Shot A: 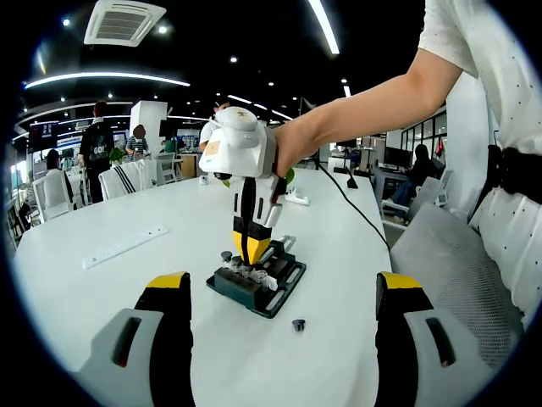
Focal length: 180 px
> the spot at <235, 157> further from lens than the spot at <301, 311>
Nope.
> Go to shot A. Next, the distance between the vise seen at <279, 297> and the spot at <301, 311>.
4.4 centimeters.
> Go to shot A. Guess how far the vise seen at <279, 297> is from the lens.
25.3 centimeters.
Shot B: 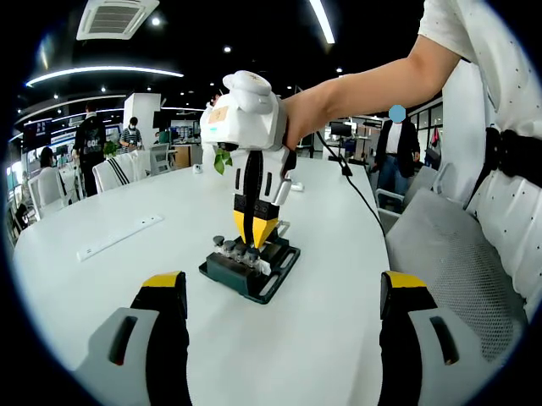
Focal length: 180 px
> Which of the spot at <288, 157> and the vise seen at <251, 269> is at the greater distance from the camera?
The vise seen at <251, 269>.
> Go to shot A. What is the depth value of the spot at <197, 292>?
25.7 centimeters.
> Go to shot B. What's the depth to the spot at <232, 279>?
21.9 centimeters.
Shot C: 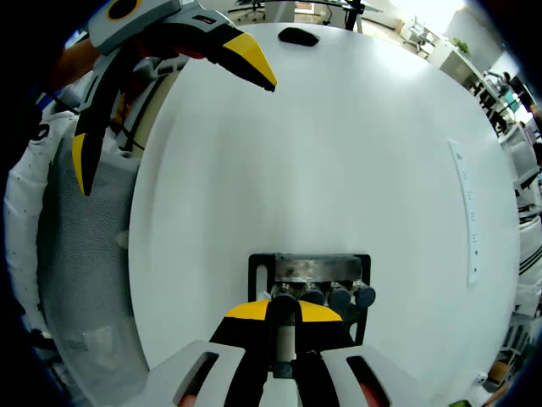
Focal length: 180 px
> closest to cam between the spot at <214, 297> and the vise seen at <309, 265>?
The vise seen at <309, 265>.
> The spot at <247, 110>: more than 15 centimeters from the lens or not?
Yep.
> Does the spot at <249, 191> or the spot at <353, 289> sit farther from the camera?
The spot at <249, 191>.
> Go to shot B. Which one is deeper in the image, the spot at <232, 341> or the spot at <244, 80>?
The spot at <232, 341>.
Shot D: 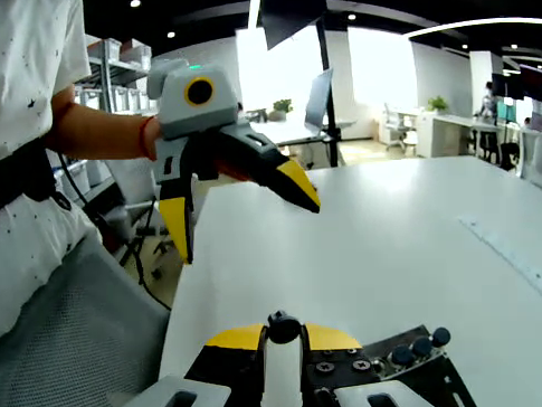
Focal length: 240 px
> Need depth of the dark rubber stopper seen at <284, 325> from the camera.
10.4 centimeters.
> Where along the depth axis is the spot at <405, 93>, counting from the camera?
417.0 centimeters.
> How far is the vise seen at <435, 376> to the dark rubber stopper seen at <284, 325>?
16.9 centimeters.
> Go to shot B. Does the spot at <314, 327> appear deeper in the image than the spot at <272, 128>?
Yep.
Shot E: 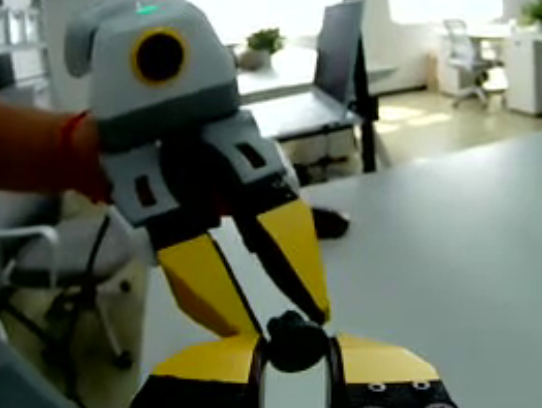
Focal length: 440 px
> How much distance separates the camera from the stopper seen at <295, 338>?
11.4 centimeters.
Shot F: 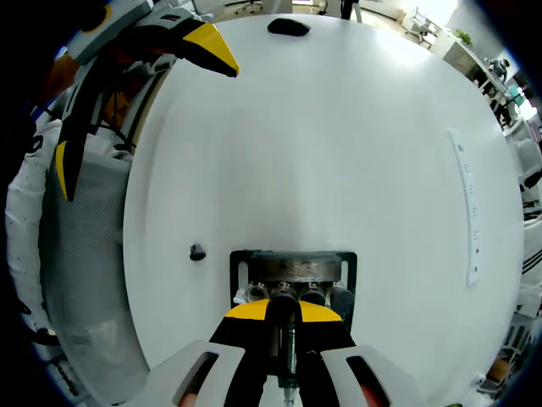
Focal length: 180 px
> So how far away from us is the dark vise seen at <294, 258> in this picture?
14.4 centimeters.
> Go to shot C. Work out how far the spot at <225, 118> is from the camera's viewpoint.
22.3 centimeters.
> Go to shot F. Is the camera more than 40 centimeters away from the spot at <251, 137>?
Nope.
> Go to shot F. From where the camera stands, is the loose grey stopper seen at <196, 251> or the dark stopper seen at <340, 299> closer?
The dark stopper.
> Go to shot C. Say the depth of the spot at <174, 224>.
19.7 centimeters.
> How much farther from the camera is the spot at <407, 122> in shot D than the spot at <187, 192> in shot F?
354.4 centimeters.
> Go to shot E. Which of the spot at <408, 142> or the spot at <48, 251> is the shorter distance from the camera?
The spot at <48, 251>.
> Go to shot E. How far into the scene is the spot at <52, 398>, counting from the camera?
29.9 centimeters.
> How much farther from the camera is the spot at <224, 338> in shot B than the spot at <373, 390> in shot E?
8.1 centimeters.
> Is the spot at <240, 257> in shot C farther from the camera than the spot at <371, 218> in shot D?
Nope.
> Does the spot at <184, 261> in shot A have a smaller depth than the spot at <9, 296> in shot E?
Yep.
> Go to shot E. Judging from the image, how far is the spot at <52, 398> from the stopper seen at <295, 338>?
28.8 centimeters.
